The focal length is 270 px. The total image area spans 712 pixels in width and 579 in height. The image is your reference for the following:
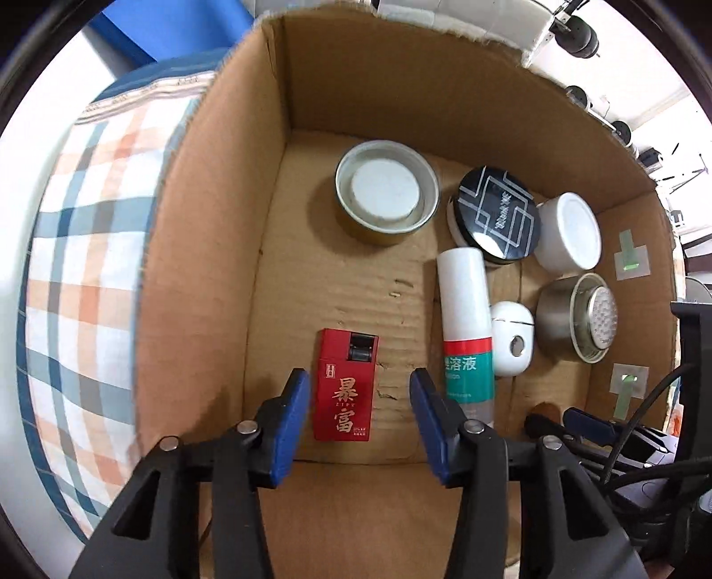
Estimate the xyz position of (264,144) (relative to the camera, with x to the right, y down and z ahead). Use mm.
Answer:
(-50, -86, 124)

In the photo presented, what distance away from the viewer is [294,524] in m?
0.09

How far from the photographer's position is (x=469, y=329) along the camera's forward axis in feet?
0.49

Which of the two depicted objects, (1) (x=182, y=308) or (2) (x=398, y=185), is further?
(2) (x=398, y=185)

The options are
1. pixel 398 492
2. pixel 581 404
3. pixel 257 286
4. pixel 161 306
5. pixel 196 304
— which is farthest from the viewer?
pixel 581 404

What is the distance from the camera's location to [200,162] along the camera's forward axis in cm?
6.9

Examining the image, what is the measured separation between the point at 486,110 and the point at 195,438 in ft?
0.75

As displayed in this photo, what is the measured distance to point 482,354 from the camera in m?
0.15

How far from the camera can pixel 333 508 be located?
108 millimetres

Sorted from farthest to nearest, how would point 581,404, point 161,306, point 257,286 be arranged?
point 581,404, point 257,286, point 161,306

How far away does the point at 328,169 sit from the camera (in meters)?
0.17

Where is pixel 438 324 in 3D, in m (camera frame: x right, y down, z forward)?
(0.052, 0.013, 0.173)

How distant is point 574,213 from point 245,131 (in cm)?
22.7

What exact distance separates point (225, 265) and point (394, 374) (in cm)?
11.6

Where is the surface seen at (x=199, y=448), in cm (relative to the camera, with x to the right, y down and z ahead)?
(-5.0, 4.6, 6.6)

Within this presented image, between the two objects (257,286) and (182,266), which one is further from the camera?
(257,286)

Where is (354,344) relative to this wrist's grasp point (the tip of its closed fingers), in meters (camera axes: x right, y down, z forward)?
(-0.002, -0.012, 0.023)

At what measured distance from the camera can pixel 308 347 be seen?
0.16 m

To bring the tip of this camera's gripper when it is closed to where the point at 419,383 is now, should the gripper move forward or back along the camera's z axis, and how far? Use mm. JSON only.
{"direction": "back", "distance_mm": 27}

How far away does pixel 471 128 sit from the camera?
0.14 m

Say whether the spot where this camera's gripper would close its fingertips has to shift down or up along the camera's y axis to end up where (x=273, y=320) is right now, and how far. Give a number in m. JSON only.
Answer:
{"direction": "up", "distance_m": 0.024}

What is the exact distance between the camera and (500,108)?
0.393 ft

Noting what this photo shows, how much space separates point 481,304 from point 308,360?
0.11 m

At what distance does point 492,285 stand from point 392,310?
8.0cm

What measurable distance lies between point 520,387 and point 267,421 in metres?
0.19

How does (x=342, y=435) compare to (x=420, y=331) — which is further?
(x=420, y=331)

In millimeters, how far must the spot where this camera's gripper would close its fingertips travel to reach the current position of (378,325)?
43
